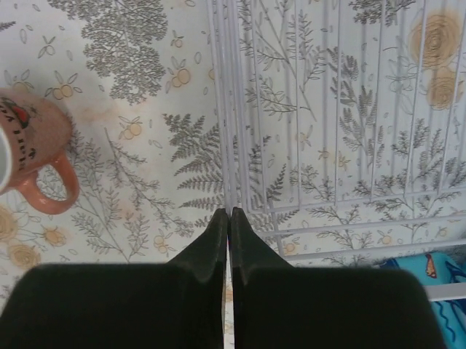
**Question:** tcp to the mug along the approach axis, how far
In centimeters, please. Use a full sentence.
**Answer:** The approach-axis offset between the TCP and the mug is 5.6 cm.

**Question:** What lateral offset do the fingertips have to make up to be aligned with the mug, in centimeters? Use a full sentence.
**Answer:** Compared with the fingertips, the mug sits off to the side by 12.3 cm left.

